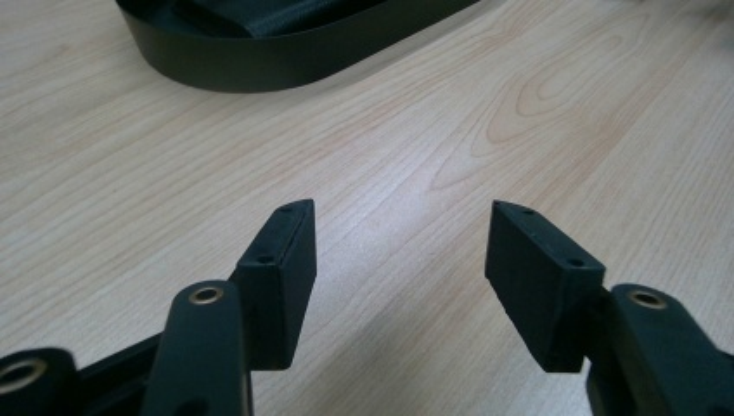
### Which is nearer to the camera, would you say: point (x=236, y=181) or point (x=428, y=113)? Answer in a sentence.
The nearer to the camera, of point (x=236, y=181) and point (x=428, y=113), is point (x=236, y=181).

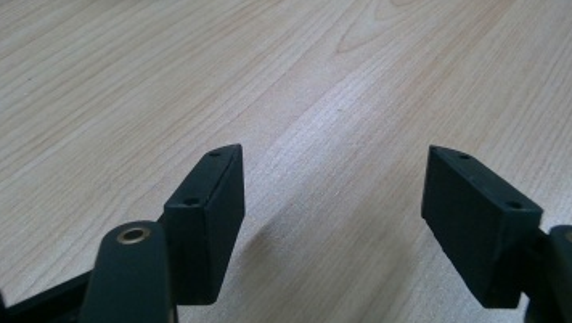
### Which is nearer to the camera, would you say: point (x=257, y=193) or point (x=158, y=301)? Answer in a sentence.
The nearer to the camera, of point (x=257, y=193) and point (x=158, y=301), is point (x=158, y=301).

